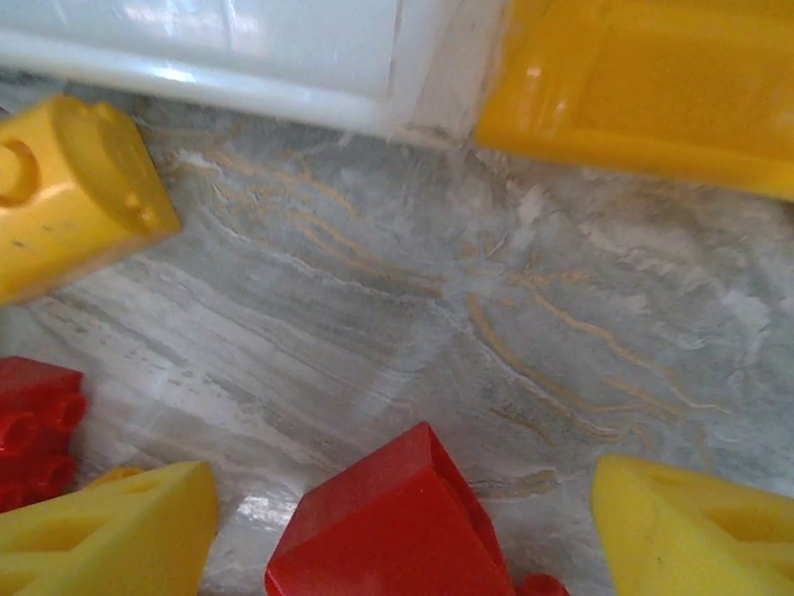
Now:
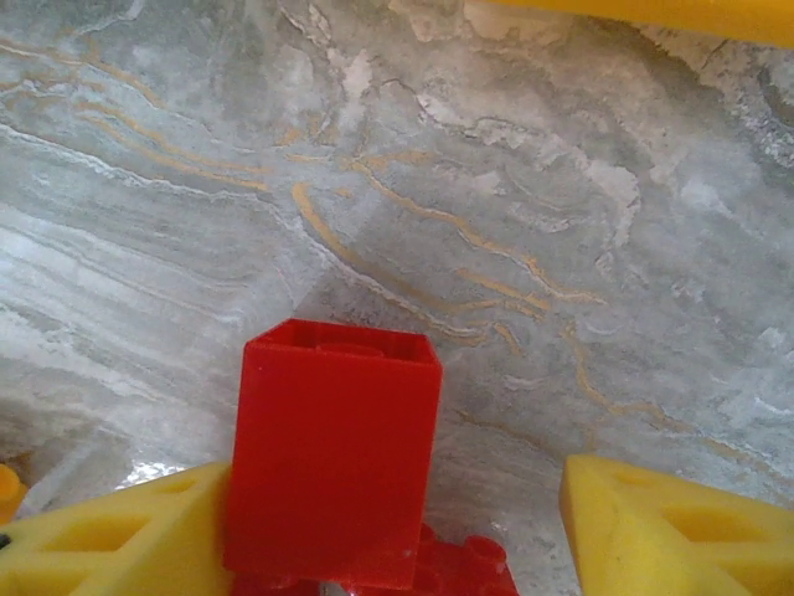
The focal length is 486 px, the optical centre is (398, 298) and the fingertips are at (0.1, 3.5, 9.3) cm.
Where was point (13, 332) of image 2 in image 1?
[214, 401]
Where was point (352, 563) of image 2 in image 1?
out of view
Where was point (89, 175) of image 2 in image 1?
[293, 274]
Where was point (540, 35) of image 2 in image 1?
[691, 180]
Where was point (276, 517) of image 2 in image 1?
out of view
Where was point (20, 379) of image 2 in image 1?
[216, 443]
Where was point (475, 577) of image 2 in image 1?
out of view
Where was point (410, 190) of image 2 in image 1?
[567, 305]
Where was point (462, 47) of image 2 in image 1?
[622, 186]
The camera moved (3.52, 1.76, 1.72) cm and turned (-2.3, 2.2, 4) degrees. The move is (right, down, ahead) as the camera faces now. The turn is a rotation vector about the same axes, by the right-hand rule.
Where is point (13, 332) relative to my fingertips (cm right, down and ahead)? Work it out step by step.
In image 1: (214, 401)
Lens distortion: small
With the camera's turn undone = (214, 401) rotated by (2.3, -2.2, -4) degrees = (201, 395)
Parallax in x = 201 - 13 = 188 px
Pixels from centre = 201 - 398 = -197 px
Depth = (focal length * move right - pixels from centre * move ahead) / parallax = (486 * 3.52 - (-197) * 1.72) / 188 = (1710.72 - (-338.84)) / 188 = 2049.56 / 188 = 10.9 cm
Right of the camera: about -8.8 cm
Down from the camera: about 0.8 cm
Offset = (right, down, depth) - fingertips = (-8.8, 0.8, 10.9) - (0.1, 3.5, 9.3) = (-8.9, -2.7, 1.6) cm
Would closing now pinch that exact spot? no
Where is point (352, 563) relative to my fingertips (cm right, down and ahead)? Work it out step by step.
In image 1: out of view, so can't triangulate
Depth: about 7.5 cm
Right of the camera = (x - centre x) * depth / focal length = (352 - 398) * 7.5 / 486 = -0.7 cm
Down from the camera = (y - centre y) * depth / focal length = (563 - 298) * 7.5 / 486 = 4.1 cm
Offset = (right, down, depth) - fingertips = (-0.7, 4.1, 7.5) - (0.1, 3.5, 9.3) = (-0.8, 0.6, -1.8) cm
Would closing now pinch that exact spot? yes
